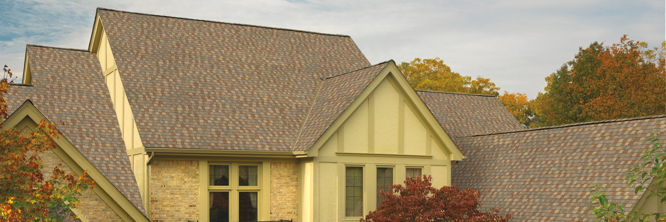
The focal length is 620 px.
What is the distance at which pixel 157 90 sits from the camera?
18531 millimetres

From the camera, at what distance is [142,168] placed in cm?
1677

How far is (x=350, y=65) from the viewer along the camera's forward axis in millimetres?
23375

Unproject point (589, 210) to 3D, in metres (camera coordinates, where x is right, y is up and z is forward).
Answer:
(6.60, -2.57, 15.92)

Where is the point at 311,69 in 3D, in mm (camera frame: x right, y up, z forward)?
(-777, 1495, 22328)

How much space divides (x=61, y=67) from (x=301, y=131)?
316 inches

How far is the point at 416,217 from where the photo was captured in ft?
52.5

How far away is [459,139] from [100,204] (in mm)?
12460

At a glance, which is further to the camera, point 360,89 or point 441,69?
point 441,69

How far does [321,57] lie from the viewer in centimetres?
2322

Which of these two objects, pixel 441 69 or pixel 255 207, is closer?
pixel 255 207

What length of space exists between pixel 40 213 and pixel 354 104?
30.2 ft

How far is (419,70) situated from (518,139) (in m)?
36.1

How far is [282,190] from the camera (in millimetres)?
18250

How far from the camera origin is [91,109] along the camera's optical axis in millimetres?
18672

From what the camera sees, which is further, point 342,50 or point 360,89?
point 342,50

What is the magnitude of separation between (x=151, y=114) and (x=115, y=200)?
10.5 feet

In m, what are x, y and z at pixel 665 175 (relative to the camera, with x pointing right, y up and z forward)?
(6.17, -1.21, 11.48)

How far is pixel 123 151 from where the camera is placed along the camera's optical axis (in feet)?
58.0

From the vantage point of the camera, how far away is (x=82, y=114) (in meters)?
18.2

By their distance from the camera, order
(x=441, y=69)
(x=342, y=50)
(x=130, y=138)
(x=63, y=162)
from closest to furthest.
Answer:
(x=63, y=162) < (x=130, y=138) < (x=342, y=50) < (x=441, y=69)

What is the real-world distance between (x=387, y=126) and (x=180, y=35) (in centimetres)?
804

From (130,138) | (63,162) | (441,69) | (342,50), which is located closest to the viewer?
(63,162)
